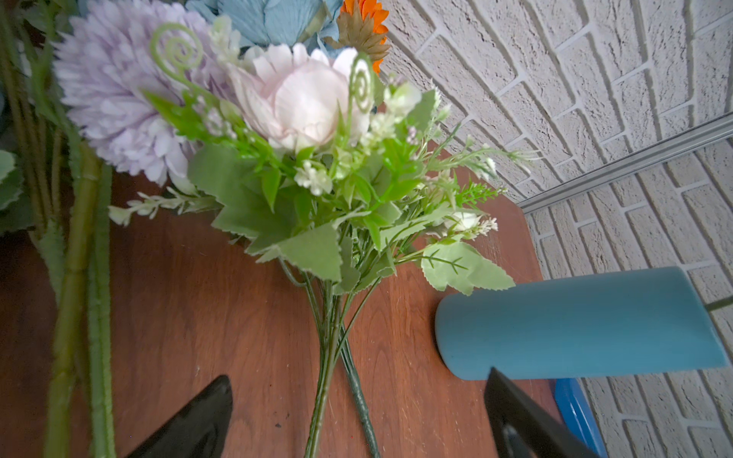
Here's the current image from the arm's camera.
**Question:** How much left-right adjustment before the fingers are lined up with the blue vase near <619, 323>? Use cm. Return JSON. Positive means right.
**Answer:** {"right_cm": 21.0}

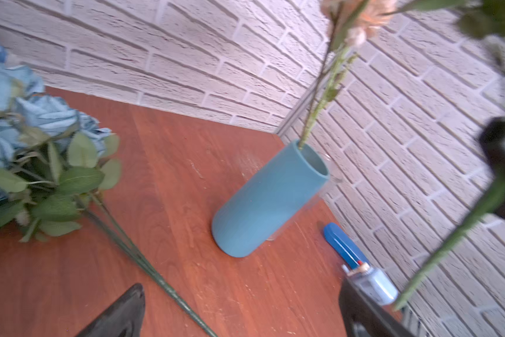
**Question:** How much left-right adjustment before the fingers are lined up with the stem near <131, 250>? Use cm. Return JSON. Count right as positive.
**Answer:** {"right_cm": -15.5}

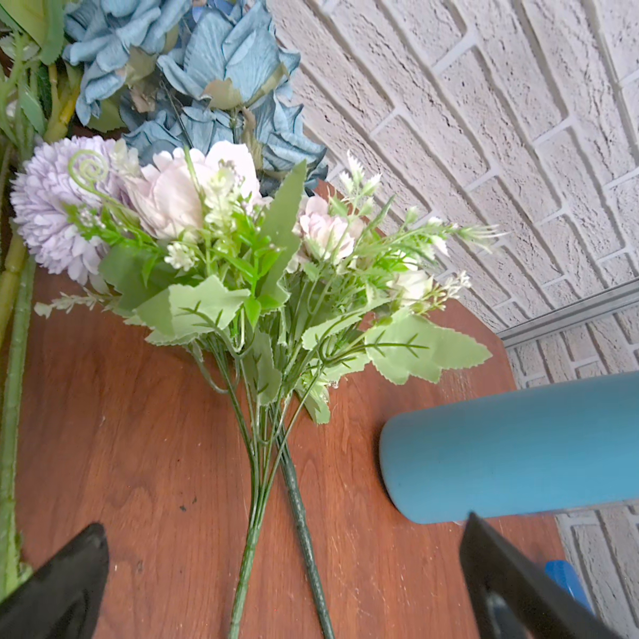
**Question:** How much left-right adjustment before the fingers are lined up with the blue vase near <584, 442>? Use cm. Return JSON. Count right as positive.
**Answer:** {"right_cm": 20.7}

